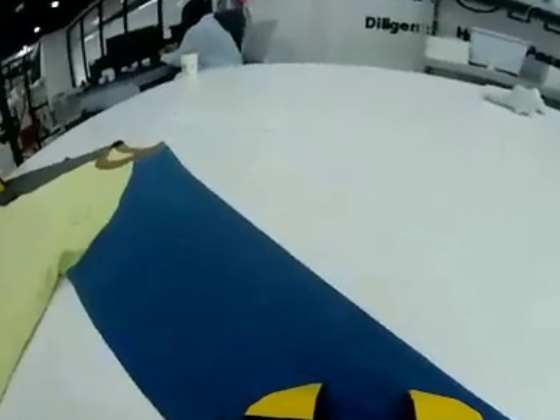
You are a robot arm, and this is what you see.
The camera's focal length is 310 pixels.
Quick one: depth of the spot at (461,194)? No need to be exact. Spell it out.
twenty-three centimetres

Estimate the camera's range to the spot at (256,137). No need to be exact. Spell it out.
thirty-seven centimetres

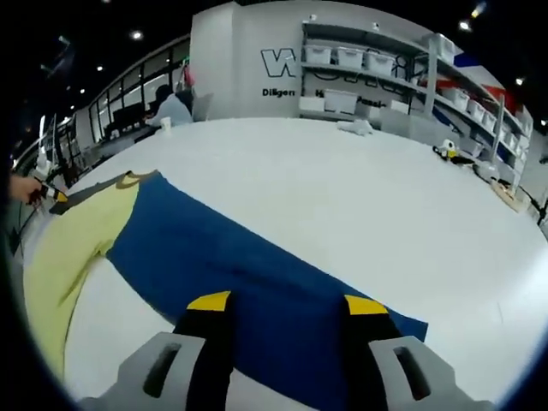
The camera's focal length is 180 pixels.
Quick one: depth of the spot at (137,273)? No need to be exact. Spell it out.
thirteen centimetres

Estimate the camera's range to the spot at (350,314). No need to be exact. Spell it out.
eight centimetres

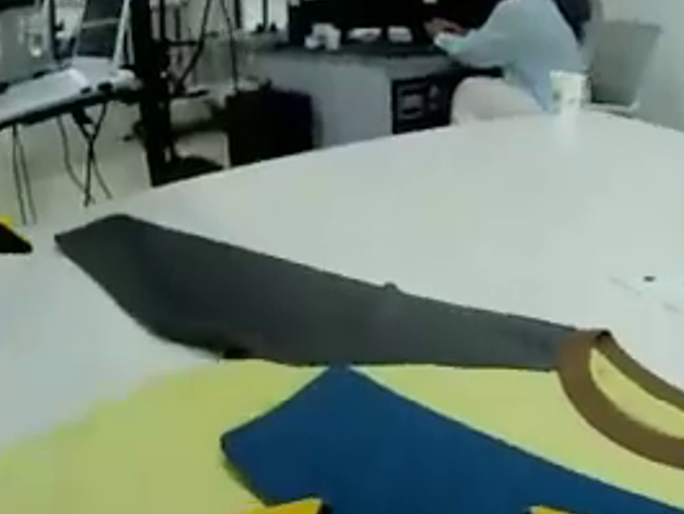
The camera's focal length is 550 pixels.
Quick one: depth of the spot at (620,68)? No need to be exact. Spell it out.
one hundred eighty-seven centimetres

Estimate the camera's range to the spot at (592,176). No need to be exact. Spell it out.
fifty-nine centimetres

